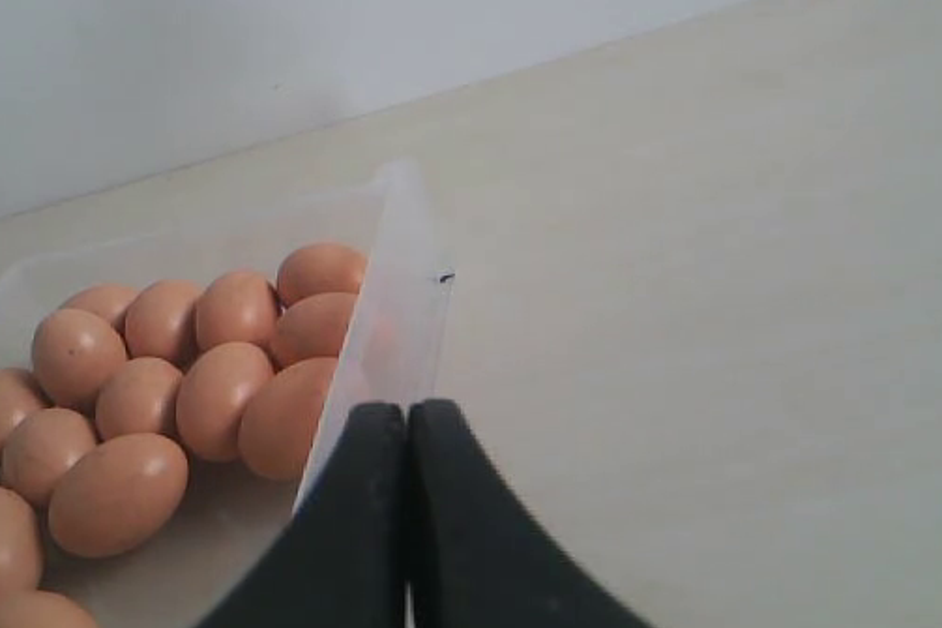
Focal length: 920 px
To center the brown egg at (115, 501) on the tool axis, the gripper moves 108 millimetres to the left and 161 millimetres down.
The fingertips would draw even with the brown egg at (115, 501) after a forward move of 204 millimetres.
